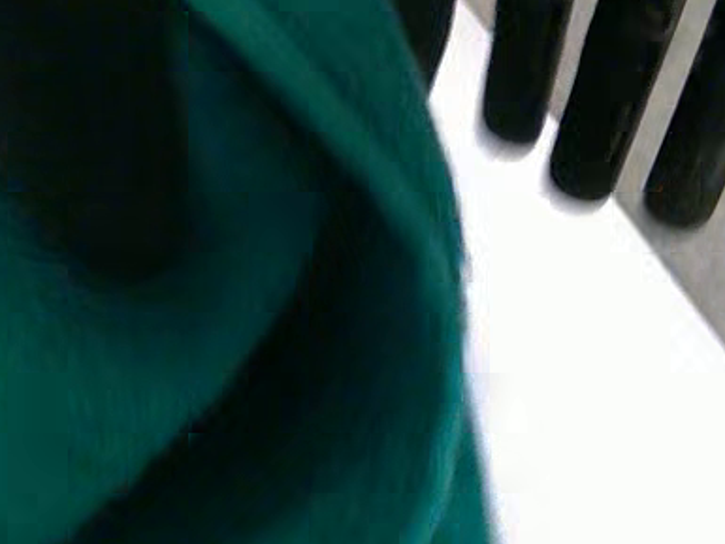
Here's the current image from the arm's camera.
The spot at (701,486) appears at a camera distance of 40.6 cm.
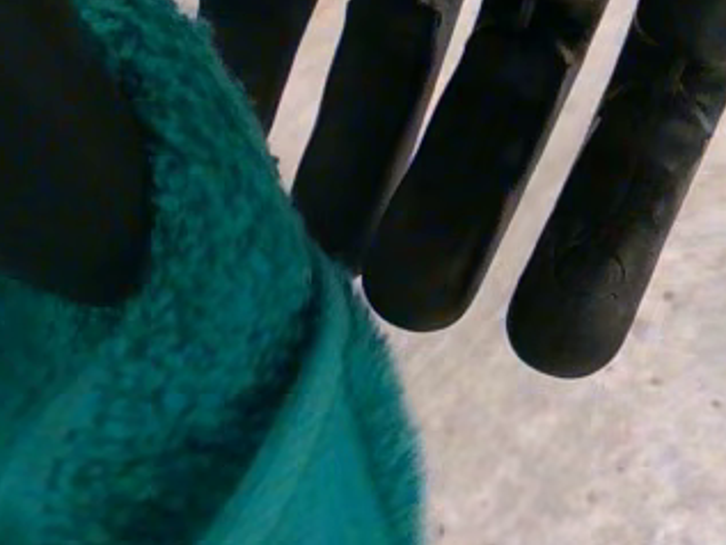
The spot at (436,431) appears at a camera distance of 66.7 cm.
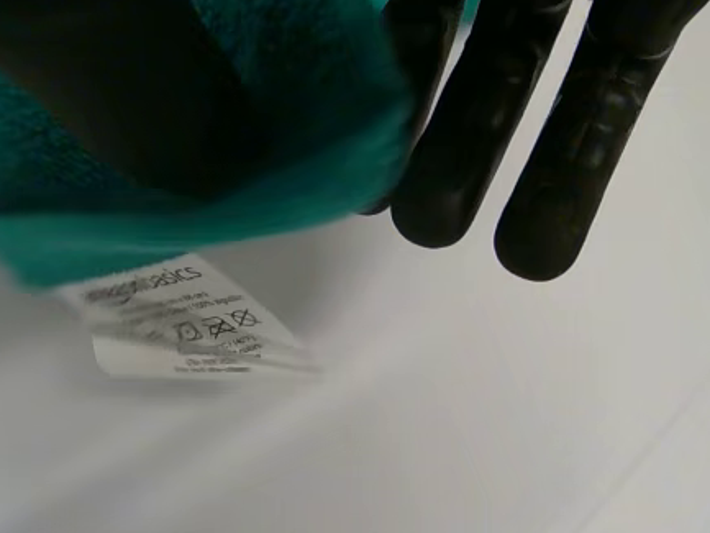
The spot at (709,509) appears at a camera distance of 41.4 cm.
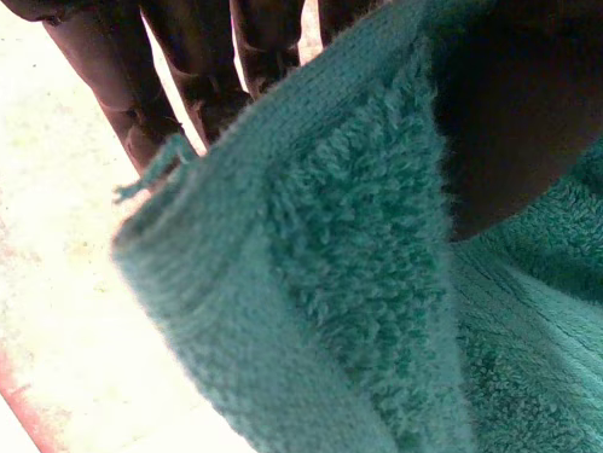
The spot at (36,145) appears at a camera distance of 61.7 cm.
